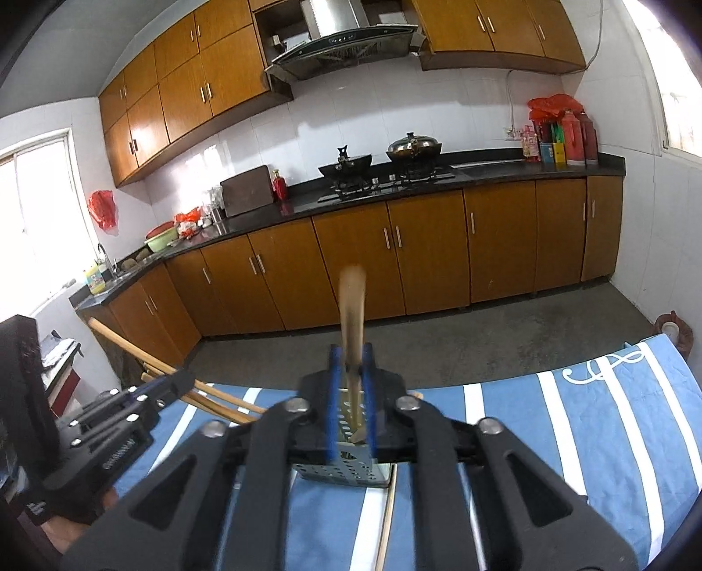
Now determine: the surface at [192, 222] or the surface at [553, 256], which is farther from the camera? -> The surface at [192, 222]
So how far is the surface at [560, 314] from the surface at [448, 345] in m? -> 0.72 metres
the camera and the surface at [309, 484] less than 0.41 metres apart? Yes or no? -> Yes
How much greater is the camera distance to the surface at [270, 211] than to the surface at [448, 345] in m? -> 0.24 metres
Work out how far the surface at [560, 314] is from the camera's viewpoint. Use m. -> 1.20 metres
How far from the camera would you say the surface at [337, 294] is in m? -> 1.51 metres
